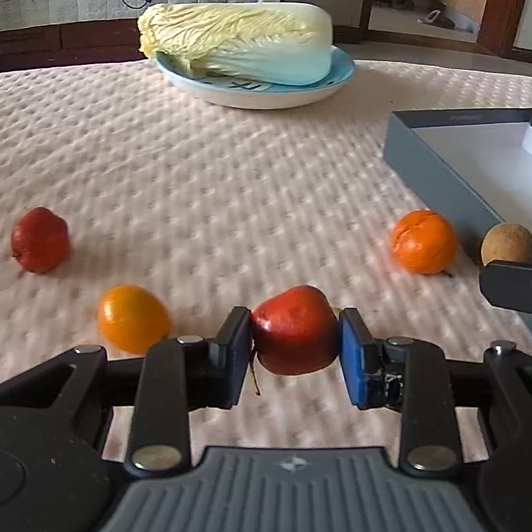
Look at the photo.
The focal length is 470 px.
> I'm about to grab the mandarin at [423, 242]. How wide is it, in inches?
1.6
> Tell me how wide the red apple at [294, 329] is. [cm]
2.6
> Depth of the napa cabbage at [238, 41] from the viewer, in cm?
42.1
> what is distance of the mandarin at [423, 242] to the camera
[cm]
26.0
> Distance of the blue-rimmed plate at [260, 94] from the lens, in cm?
39.7
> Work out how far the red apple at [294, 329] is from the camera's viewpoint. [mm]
138
